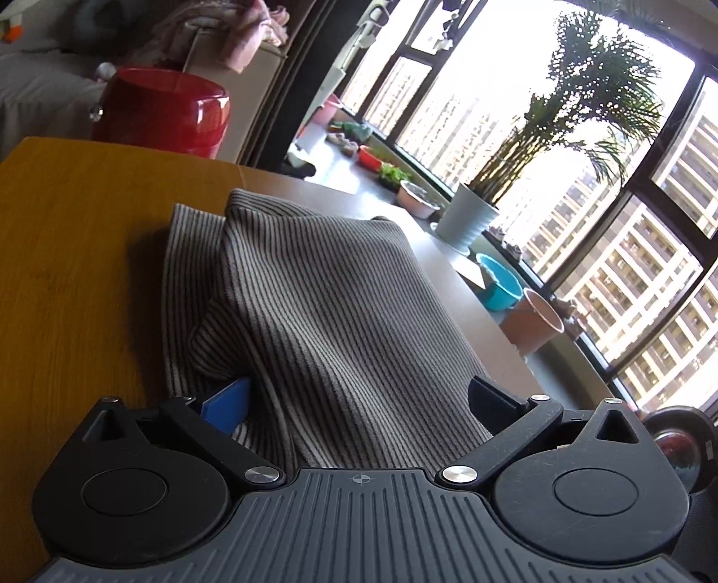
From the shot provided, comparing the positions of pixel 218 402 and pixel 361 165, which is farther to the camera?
pixel 361 165

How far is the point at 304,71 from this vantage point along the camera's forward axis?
1.147 metres

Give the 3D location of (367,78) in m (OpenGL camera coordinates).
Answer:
(0.094, 2.534, -3.316)

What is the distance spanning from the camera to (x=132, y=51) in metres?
0.591

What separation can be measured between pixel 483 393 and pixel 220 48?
85.3 cm

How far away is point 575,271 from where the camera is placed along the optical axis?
6.009 ft

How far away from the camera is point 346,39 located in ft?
3.762

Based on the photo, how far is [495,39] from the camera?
2.050 meters

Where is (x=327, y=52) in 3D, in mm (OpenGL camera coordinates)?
(-132, 1031, -1142)

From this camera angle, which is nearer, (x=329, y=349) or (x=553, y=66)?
(x=329, y=349)

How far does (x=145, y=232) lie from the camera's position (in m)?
0.208

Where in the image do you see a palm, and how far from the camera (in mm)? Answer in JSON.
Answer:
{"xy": [466, 220], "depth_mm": 1957}

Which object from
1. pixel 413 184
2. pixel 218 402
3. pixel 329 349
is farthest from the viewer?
pixel 413 184

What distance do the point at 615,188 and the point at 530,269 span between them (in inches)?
32.06

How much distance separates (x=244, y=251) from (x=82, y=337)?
106mm

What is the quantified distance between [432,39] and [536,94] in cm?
152.2

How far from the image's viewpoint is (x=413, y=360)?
196mm

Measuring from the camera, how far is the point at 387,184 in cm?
256.1
